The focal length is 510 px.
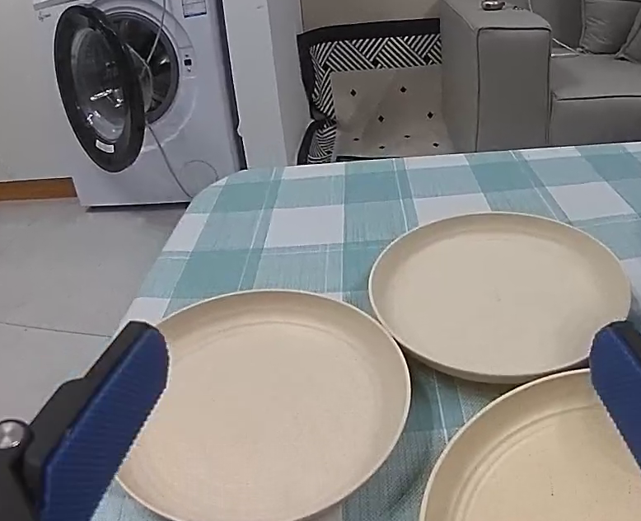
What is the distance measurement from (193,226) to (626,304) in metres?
0.425

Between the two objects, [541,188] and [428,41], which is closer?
[541,188]

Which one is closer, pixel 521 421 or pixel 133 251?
pixel 521 421

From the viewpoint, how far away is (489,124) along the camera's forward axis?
111.8 centimetres

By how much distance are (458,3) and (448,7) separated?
0.112 feet

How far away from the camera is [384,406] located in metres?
0.300

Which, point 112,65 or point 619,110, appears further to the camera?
point 112,65

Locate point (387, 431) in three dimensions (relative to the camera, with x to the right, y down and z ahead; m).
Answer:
(0.036, 0.098, 0.275)

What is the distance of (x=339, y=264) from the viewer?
0.450m

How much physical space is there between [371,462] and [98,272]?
4.168ft

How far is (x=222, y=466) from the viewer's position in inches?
11.19

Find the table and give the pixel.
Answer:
(301, 199)

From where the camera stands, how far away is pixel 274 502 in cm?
26.2

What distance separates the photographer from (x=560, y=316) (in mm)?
348

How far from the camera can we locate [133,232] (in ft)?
4.937

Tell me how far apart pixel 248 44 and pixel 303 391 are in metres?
1.207

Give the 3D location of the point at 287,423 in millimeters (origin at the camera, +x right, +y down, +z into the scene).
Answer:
(-22, 103, 307)

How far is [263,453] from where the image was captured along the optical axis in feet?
0.951
